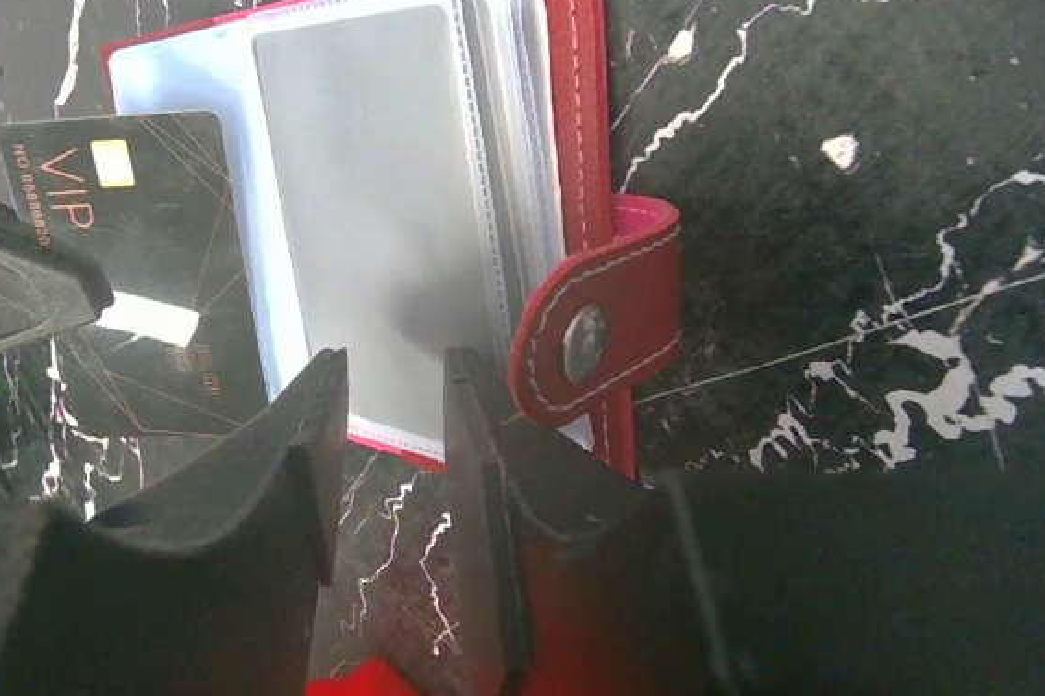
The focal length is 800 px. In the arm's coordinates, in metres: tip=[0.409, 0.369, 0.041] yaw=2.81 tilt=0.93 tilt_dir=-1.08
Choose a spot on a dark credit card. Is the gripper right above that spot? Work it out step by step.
Dark credit card: at (124, 192)
Where the gripper would land: (428, 349)
Error right in the image ≈ -0.078 m
Error up in the image ≈ 0.023 m
Image right, in the arm's axes = (cos(yaw), sin(yaw)) = (cos(2.81), sin(2.81)) = (-0.946, 0.326)
Image up, in the arm's axes = (-sin(yaw), cos(yaw)) = (-0.326, -0.946)
Move = error right * image right + error up * image up = -0.078 * (-0.946, 0.326) + 0.023 * (-0.326, -0.946) = (0.066, -0.047) m
New position = tip + move = (0.409, 0.369) + (0.066, -0.047) = (0.475, 0.322) m
Distance to move = sqrt(0.066^2 + (-0.047)^2) = 0.081 m
Lined up (within 0.02 m)? 0.081 >= 0.02, so no
